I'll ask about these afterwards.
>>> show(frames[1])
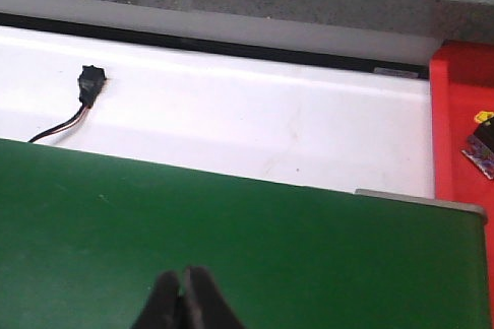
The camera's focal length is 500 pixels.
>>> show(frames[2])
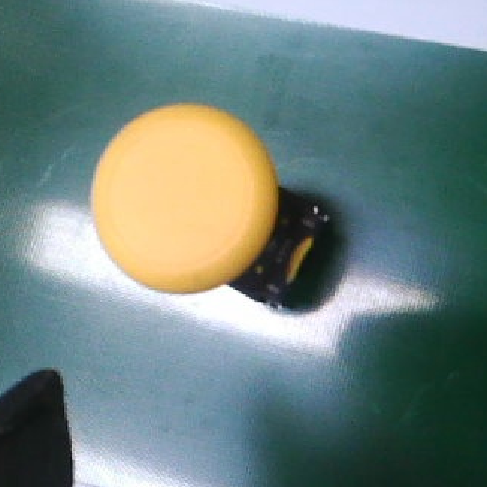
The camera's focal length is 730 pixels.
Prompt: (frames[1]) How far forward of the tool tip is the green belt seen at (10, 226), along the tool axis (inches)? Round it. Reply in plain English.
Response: The green belt seen at (10, 226): 8 inches.

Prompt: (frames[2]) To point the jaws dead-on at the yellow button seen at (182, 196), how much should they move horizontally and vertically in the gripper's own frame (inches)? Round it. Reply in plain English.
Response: It needs 1 inch to the left and 1 inch up.

